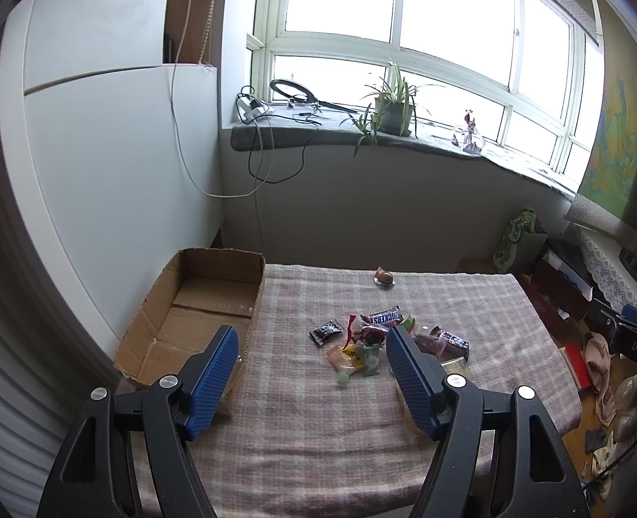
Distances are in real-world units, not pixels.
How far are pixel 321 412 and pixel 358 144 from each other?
25.96 inches

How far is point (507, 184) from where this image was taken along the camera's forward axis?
782mm

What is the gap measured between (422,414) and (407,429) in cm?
27.8

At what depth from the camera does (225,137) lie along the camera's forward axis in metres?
0.696

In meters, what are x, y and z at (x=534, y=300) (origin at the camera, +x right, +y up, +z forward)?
(0.861, -0.162, 0.762)

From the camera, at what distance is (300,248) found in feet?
3.065

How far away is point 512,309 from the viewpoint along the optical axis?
45.8 cm

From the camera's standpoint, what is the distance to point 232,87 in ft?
2.302

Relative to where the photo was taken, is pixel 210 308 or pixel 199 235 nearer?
pixel 210 308

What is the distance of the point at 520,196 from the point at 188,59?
4.129 ft

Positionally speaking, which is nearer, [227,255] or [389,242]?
[227,255]

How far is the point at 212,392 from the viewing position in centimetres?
8.0

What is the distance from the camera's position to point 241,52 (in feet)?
2.300

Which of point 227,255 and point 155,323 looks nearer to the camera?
point 155,323

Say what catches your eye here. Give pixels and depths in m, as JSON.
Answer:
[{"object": "black packet", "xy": [326, 329], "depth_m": 0.391}, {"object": "open empty cardboard box", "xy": [198, 310], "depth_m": 0.397}, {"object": "checked tablecloth", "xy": [300, 407], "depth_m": 0.294}, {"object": "single wrapped sweet", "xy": [385, 278], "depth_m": 0.490}, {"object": "dark blue bar", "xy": [454, 340], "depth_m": 0.374}]

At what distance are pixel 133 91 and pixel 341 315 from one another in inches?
19.98

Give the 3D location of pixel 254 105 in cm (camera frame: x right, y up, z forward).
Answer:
(-21.6, 52.9, 76.8)

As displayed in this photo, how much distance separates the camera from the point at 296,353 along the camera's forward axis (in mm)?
363
